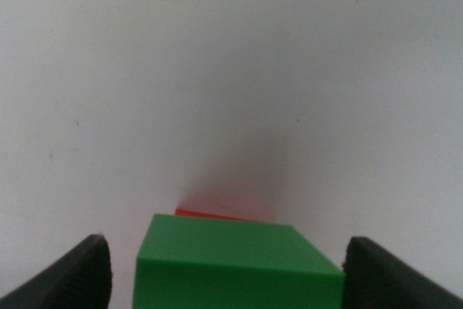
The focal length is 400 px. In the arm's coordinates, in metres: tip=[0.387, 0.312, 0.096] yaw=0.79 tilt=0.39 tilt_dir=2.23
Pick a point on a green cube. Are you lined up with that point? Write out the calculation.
Green cube: at (236, 270)
Where the gripper would land: (223, 268)
Offset right in the picture ≈ 0.001 m
Offset up in the picture ≈ 0.005 m
Picture right, in the arm's axes = (cos(yaw), sin(yaw)) = (cos(0.79), sin(0.79)) = (0.704, 0.710)
Picture up, in the arm's axes = (-sin(yaw), cos(yaw)) = (-0.710, 0.704)
Move = offset right × picture right + offset up × picture up = 0.001 × (0.704, 0.710) + 0.005 × (-0.710, 0.704) = (-0.003, 0.004) m
Goal = tip + move = (0.387, 0.312) + (-0.003, 0.004) = (0.384, 0.316) m
Distance to move = √((-0.003)² + 0.004²) = 0.005 m
Lined up (within 0.02 m)? 0.005 < 0.02, so yes
